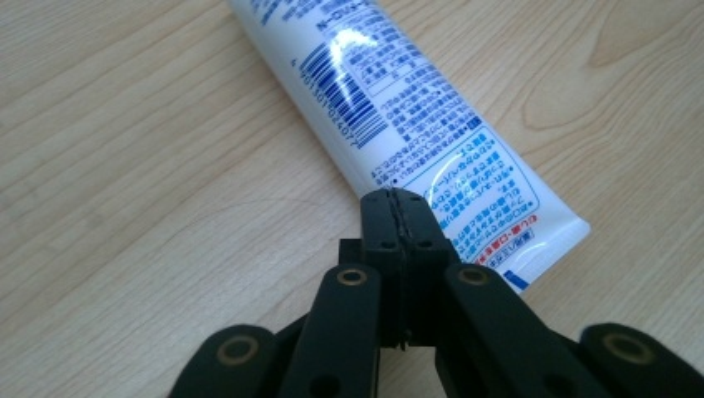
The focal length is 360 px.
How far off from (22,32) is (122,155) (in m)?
0.071

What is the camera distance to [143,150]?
0.131 meters

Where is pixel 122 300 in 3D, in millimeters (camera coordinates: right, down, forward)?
(-74, 33, 116)

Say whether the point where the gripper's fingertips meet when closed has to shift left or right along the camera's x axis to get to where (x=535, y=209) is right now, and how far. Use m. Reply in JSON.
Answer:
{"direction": "right", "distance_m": 0.046}

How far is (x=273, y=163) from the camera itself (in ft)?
0.429

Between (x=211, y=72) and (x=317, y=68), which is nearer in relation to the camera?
(x=317, y=68)

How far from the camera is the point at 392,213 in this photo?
8.7cm

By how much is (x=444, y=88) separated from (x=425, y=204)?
0.148 feet

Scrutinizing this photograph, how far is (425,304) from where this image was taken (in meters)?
0.077

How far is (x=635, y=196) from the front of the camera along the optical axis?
131 mm

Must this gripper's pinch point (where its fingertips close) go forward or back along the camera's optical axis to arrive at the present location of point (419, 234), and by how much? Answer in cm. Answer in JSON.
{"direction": "back", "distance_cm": 3.5}

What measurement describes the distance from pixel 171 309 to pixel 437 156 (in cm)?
9.7

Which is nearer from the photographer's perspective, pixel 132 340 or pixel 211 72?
pixel 132 340

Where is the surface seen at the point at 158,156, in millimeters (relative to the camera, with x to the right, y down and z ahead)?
(-70, -15, 130)

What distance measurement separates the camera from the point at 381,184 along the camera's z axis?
0.099 meters

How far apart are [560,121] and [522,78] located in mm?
23

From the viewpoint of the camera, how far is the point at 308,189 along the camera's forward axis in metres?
0.128

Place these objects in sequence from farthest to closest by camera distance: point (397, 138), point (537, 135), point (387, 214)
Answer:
point (537, 135), point (397, 138), point (387, 214)

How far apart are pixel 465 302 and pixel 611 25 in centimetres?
15.9

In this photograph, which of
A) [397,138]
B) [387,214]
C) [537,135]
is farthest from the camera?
[537,135]

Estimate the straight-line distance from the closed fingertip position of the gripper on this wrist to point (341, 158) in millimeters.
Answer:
25

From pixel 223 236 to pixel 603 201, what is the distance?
13.6cm

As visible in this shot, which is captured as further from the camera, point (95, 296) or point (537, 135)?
point (537, 135)

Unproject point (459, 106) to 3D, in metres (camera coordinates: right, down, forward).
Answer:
(0.033, -0.029, 0.112)

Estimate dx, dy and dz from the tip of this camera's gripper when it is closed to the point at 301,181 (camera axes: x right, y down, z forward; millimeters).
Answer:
(-28, -14, 16)

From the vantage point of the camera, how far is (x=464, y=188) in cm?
10.8

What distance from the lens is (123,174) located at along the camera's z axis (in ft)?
0.419
